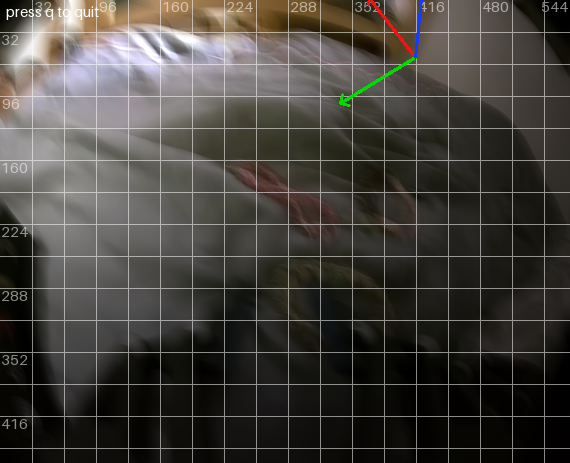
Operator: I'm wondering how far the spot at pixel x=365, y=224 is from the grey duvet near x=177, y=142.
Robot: 15.3 centimetres.
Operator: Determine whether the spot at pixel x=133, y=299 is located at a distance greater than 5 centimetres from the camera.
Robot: Yep.
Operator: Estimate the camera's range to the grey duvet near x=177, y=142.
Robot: 14.3 centimetres.
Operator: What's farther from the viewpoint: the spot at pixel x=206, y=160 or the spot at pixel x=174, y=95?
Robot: The spot at pixel x=174, y=95.
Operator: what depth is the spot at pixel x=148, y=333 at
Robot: 8.7 centimetres.
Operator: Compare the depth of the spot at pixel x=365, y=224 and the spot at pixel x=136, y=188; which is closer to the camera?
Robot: The spot at pixel x=136, y=188.
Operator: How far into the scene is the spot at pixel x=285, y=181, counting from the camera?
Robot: 15.7 centimetres.
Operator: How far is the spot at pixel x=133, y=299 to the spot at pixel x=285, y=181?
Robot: 12.6 centimetres.
